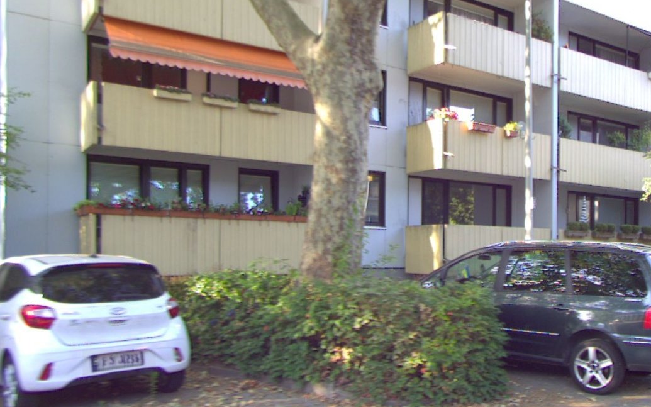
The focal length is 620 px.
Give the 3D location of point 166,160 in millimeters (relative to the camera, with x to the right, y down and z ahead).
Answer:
(-4017, -1044, 16686)

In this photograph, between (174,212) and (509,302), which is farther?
(174,212)

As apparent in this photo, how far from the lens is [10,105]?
14.8 metres

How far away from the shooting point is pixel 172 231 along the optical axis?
14.9 m

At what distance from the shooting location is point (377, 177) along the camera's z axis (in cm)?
1751

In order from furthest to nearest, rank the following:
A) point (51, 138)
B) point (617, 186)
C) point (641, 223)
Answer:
point (641, 223), point (617, 186), point (51, 138)

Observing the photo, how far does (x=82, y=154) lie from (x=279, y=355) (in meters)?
9.53

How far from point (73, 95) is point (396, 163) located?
8328 millimetres

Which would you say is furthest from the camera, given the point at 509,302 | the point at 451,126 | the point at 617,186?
the point at 617,186

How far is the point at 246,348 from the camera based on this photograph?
25.2ft

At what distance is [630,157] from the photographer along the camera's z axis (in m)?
20.5

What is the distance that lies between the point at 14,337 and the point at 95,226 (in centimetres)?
847

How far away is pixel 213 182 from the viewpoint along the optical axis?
17.2 meters

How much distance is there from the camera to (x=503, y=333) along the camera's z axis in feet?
26.3

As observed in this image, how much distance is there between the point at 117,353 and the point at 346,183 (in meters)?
3.36

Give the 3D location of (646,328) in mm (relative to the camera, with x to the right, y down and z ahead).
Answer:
(3596, 1331, 6478)

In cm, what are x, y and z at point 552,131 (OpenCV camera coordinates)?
(708, -218, 1879)

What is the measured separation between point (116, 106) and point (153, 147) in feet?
3.59

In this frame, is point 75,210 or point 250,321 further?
point 75,210

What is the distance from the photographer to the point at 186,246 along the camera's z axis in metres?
15.0

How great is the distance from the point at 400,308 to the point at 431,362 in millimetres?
715

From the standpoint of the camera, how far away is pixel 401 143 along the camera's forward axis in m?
18.0

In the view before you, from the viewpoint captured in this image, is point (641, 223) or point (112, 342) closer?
point (112, 342)
